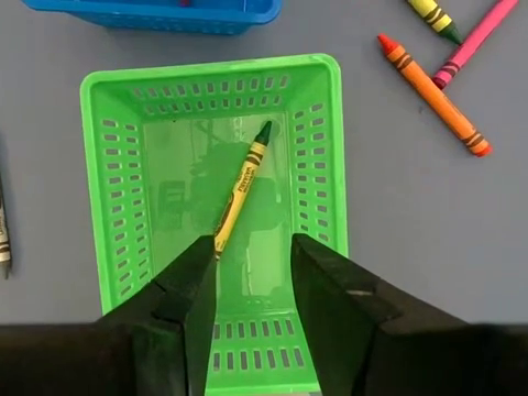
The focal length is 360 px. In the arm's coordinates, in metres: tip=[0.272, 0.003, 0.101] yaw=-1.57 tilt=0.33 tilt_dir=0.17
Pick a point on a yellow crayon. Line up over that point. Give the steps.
Yellow crayon: pixel (239, 191)
Going straight down, the gripper lands at: (247, 222)
Offset right in the picture ≈ -0.004 m
Offset up in the picture ≈ 0.018 m
Picture right, in the arm's axes = (cos(yaw), sin(yaw)) = (cos(-1.57), sin(-1.57)) = (0.001, -1.000)
Picture up, in the arm's axes = (-sin(yaw), cos(yaw)) = (1.000, 0.001)
Move = offset right * picture right + offset up * picture up = -0.004 * (0.001, -1.000) + 0.018 * (1.000, 0.001) = (0.018, 0.004) m
Target = tip + move = (0.272, 0.003) + (0.018, 0.004) = (0.290, 0.007) m
Distance to move = sqrt(0.018^2 + 0.004^2) = 0.018 m
Lined up to begin with (within 0.02 m)? 0.018 < 0.02, so yes
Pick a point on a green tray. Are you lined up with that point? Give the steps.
Green tray: pixel (105, 198)
Going straight down, the gripper lands at: (247, 222)
Offset right in the picture ≈ -0.065 m
Offset up in the picture ≈ 0.016 m
Picture right, in the arm's axes = (cos(yaw), sin(yaw)) = (cos(-1.57), sin(-1.57)) = (0.001, -1.000)
Picture up, in the arm's axes = (-sin(yaw), cos(yaw)) = (1.000, 0.001)
Move = offset right * picture right + offset up * picture up = -0.065 * (0.001, -1.000) + 0.016 * (1.000, 0.001) = (0.016, 0.065) m
Target = tip + move = (0.272, 0.003) + (0.016, 0.065) = (0.288, 0.068) m
Distance to move = sqrt(0.016^2 + 0.065^2) = 0.067 m
Lined up (within 0.02 m)? 0.067 >= 0.02, so no
